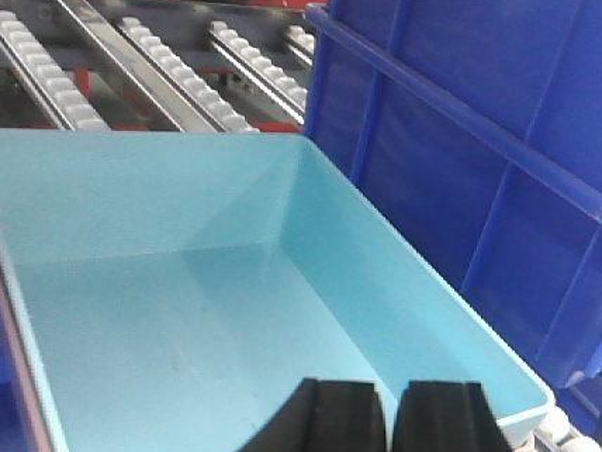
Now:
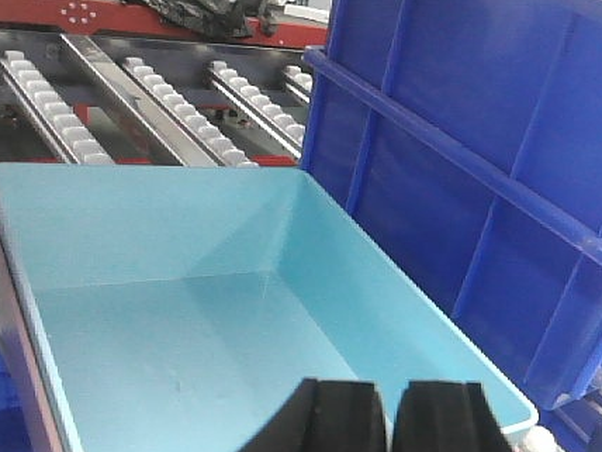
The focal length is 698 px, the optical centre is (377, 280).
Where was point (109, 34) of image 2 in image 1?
out of view
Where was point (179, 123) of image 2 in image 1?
[177, 87]
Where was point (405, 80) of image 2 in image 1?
[413, 41]
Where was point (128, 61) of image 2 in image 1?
[124, 21]
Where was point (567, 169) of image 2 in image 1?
[585, 135]
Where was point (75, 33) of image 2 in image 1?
out of view
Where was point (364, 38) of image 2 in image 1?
out of view
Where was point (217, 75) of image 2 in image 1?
[217, 36]
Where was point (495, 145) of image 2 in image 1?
[508, 110]
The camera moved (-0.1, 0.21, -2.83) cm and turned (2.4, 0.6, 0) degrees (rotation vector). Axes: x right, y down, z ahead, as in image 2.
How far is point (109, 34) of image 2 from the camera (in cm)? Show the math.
In image 1: out of view, so can't triangulate
Estimated depth ≈ 140.7 cm
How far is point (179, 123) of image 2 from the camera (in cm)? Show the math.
In image 1: (177, 87)
Lens distortion: small
With the camera's turn undone = (177, 87) rotated by (-2.4, -0.6, 0) degrees = (171, 118)
Shift in x = 171 - 179 = -8 px, too small to triangulate
Estimated depth ≈ 106.3 cm
